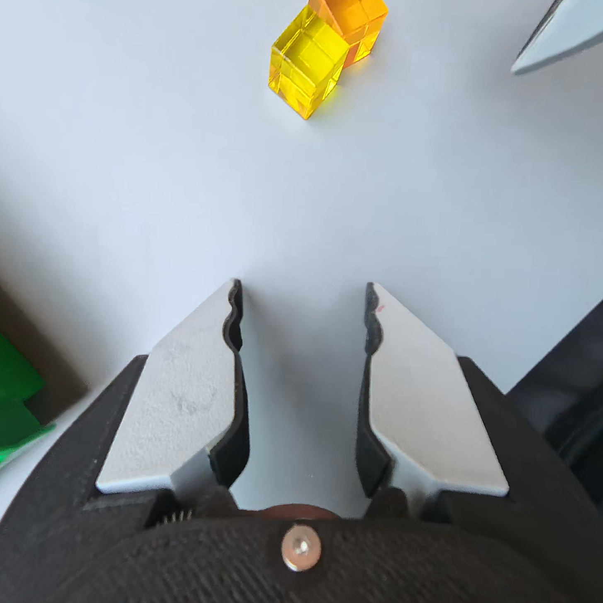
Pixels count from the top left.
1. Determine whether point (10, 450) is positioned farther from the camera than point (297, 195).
nope
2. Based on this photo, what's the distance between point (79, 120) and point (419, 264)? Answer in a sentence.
As the crow flies, point (79, 120) to point (419, 264) is 6.8 inches.
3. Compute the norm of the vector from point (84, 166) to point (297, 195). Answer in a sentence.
The vector from point (84, 166) to point (297, 195) has a length of 3.7 inches.
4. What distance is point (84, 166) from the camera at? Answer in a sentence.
In camera coordinates, point (84, 166) has a depth of 6.0 inches.
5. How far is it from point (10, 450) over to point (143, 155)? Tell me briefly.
Straight-line distance, point (10, 450) to point (143, 155): 4.9 inches.
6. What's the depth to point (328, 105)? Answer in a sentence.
The camera is separated from point (328, 105) by 6.6 inches.
